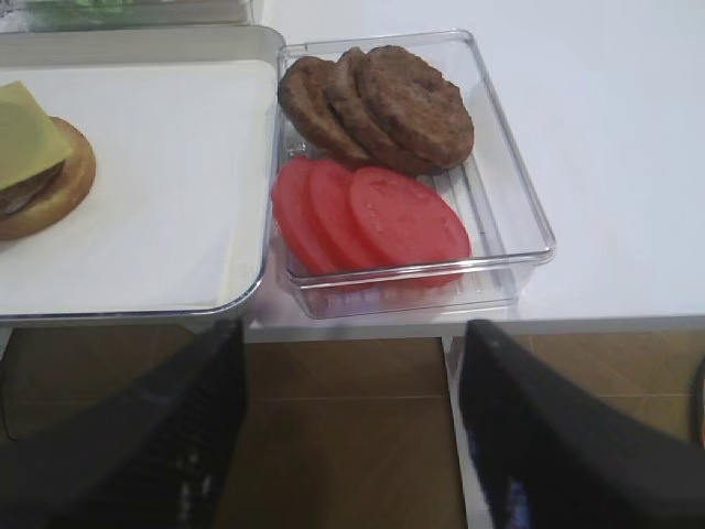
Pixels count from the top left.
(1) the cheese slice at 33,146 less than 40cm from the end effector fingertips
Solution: yep
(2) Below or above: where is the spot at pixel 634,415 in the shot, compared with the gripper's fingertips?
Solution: below
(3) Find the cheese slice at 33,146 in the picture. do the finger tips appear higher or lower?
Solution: lower
